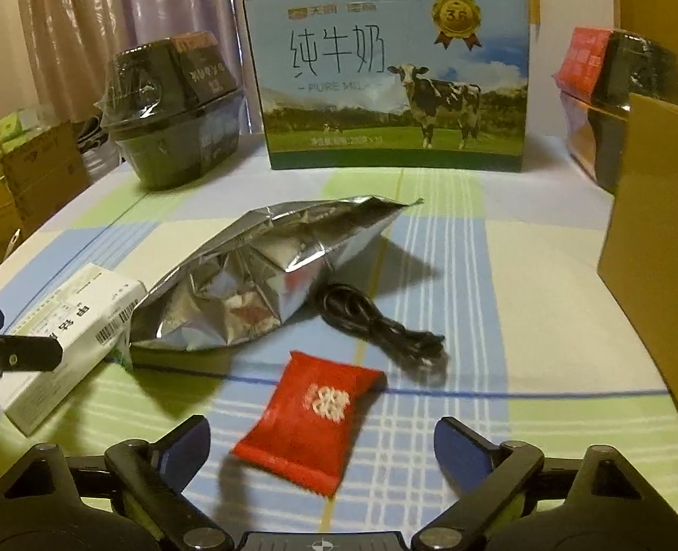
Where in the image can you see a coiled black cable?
(377,325)

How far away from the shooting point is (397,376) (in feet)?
0.621

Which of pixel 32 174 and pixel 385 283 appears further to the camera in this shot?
pixel 32 174

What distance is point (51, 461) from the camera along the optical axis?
6.4 centimetres

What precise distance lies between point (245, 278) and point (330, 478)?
0.105m

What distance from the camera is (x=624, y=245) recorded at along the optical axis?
204 millimetres

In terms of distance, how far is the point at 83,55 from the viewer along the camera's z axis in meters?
1.225

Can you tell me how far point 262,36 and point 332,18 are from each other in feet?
0.234

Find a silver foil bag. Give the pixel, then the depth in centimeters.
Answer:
(264, 271), 20.3 centimeters

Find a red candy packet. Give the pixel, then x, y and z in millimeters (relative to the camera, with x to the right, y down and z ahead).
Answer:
(310, 419), at (-12, 58, 156)

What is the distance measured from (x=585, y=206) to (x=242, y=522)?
37.0 cm

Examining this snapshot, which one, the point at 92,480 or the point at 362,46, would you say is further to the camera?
the point at 362,46

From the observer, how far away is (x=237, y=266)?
7.59 inches

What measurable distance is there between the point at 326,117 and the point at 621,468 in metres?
0.389

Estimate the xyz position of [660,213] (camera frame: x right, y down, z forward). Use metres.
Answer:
(0.172, -0.040, 0.164)

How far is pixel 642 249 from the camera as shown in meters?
0.185

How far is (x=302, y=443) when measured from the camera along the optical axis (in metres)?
0.151

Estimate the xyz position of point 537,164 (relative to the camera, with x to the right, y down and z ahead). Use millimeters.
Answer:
(226, -132, 412)

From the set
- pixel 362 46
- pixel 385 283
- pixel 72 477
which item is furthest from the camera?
pixel 362 46

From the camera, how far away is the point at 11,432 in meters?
0.165
